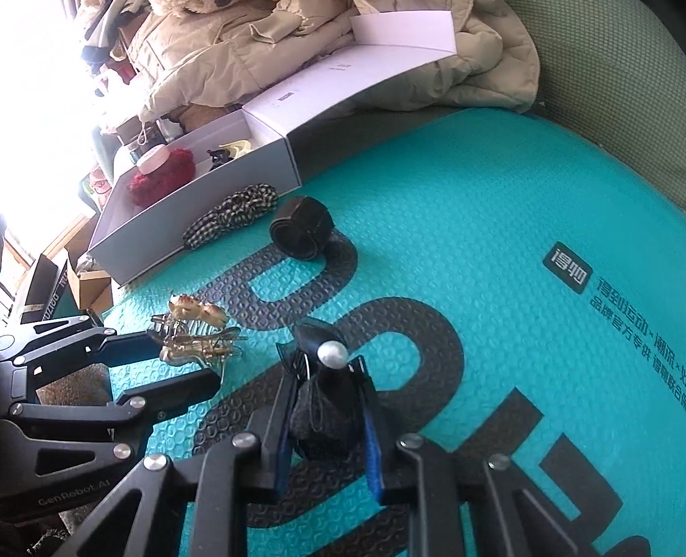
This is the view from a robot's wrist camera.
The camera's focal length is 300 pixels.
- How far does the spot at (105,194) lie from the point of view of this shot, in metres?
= 1.016
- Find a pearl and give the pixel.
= (332,353)
